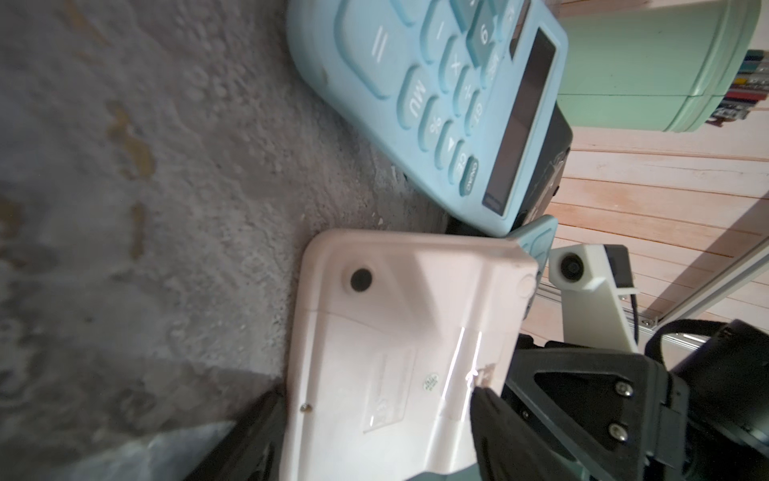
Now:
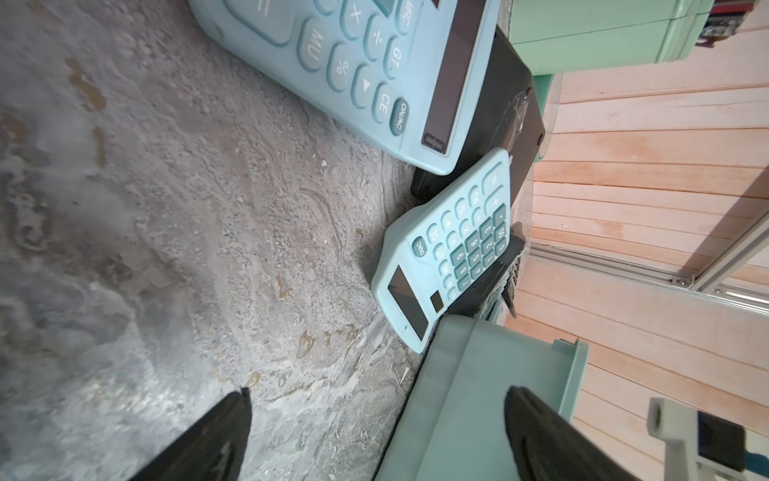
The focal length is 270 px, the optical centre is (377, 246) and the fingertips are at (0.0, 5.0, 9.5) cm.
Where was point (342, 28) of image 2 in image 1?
[440, 80]
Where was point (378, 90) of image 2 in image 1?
[457, 149]
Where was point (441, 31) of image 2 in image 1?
[513, 85]
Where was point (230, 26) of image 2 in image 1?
[338, 72]
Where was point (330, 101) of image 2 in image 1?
[414, 161]
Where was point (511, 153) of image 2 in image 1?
[538, 208]
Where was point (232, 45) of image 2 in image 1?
[333, 94]
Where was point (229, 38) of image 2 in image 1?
[332, 86]
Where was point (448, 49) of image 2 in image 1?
[516, 104]
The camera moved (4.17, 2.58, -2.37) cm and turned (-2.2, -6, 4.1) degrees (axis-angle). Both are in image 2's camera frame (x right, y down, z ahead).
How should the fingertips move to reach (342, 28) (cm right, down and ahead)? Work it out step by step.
Match in image 1: (440, 80)
Lens distortion: small
Corrected for the turn = (440, 80) rotated by (2.2, 6, -4.1) degrees = (459, 55)
Disparity in x = 459 - 342 = 117 px
Pixels from centre = 459 - 377 = 82 px
Depth = (focal length * move right - pixels from centre * move ahead) / disparity = (270 * 4.17 - 82 * (-2.37)) / 117 = (1125.9 - (-194.34)) / 117 = 1320.24 / 117 = 11.3 cm
Right of the camera ~ -1.5 cm
Down from the camera ~ -8.6 cm
Offset = (right, down, depth) - fingertips = (-1.5, -8.6, 11.3) - (0.0, 5.0, 9.5) = (-1.5, -13.6, 1.8) cm
Between the fingers? no
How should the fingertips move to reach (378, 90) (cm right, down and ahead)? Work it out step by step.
Match in image 1: (457, 149)
Lens distortion: small
Corrected for the turn = (457, 149) rotated by (2.2, 6, -4.1) degrees = (482, 126)
Disparity in x = 482 - 378 = 104 px
Pixels from centre = 482 - 377 = 105 px
Depth = (focal length * move right - pixels from centre * move ahead) / disparity = (270 * 4.17 - 105 * (-2.37)) / 104 = (1125.9 - (-248.85)) / 104 = 1374.75 / 104 = 13.2 cm
Right of the camera ~ 0.0 cm
Down from the camera ~ -7.1 cm
Offset = (right, down, depth) - fingertips = (0.0, -7.1, 13.2) - (0.0, 5.0, 9.5) = (0.0, -12.1, 3.7) cm
Between the fingers? no
